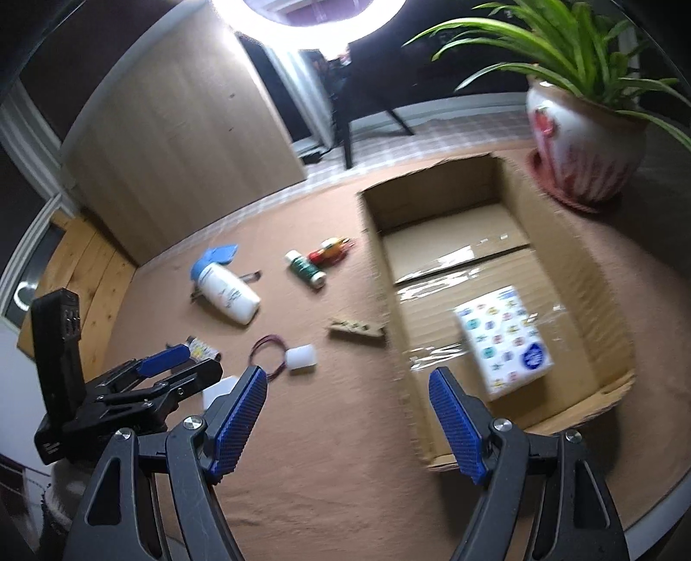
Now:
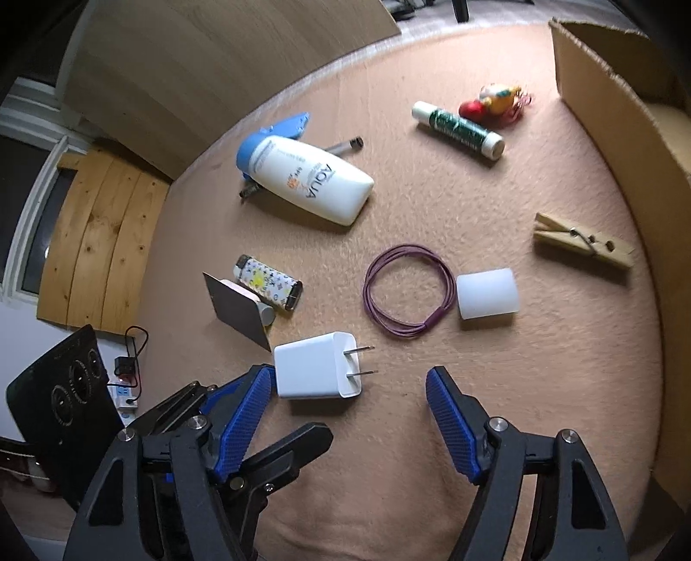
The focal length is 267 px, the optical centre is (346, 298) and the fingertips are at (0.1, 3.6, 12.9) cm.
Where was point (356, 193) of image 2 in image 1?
[251, 307]
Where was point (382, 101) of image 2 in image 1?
[278, 242]
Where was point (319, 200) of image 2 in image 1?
[232, 309]
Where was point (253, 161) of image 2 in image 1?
[200, 279]
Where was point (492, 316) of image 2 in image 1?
[302, 367]
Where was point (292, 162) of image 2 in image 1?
[220, 285]
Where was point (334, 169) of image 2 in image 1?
[241, 292]
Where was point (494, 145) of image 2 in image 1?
[316, 280]
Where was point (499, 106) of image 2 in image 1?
[329, 253]
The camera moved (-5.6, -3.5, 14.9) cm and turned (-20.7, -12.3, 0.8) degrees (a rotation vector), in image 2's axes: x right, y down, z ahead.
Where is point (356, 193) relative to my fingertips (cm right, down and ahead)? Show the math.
Same point in image 1: (251, 307)
Lens distortion: too large to triangulate
Depth by eye ~ 16.1 cm
Right of the camera ~ 0.7 cm
Down from the camera ~ -6.7 cm
Offset = (right, down, depth) - fingertips = (0.7, -6.7, 16.1) - (0.1, 3.6, 12.9) = (0.6, -10.3, 3.2) cm
Between the fingers? no
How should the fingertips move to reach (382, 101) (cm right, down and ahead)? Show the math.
Same point in image 1: (278, 242)
Lens distortion: too large to triangulate
Depth by eye ~ 18.3 cm
Right of the camera ~ 3.2 cm
Down from the camera ~ -17.1 cm
Offset = (right, down, depth) - fingertips = (3.2, -17.1, 18.3) - (0.1, 3.6, 12.9) = (3.1, -20.7, 5.4) cm
Between the fingers? no
